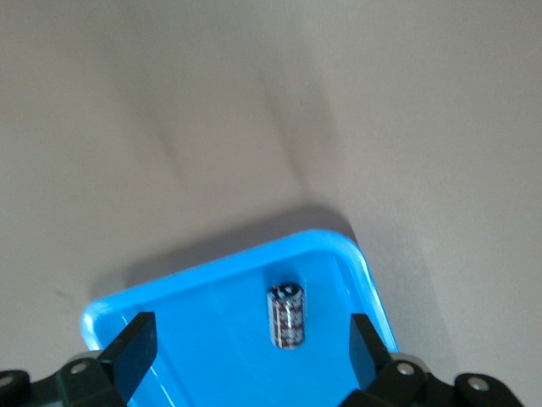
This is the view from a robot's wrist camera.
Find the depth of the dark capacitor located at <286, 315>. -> 26.2 cm
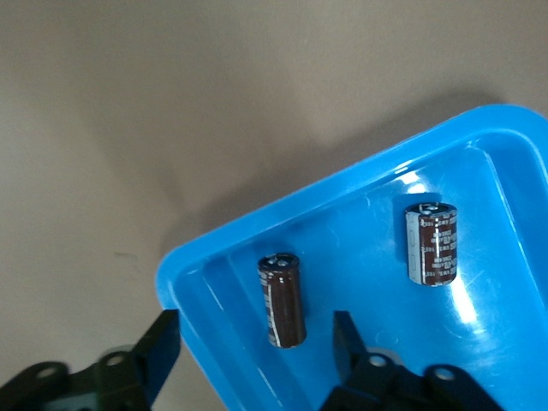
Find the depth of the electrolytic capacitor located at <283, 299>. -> 22.1 cm
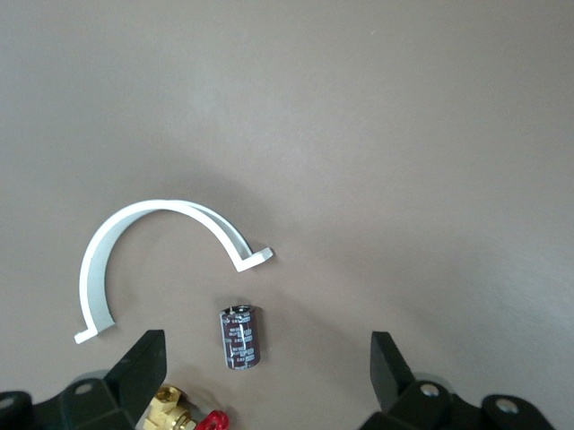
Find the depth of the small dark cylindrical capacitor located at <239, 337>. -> 28.5 cm
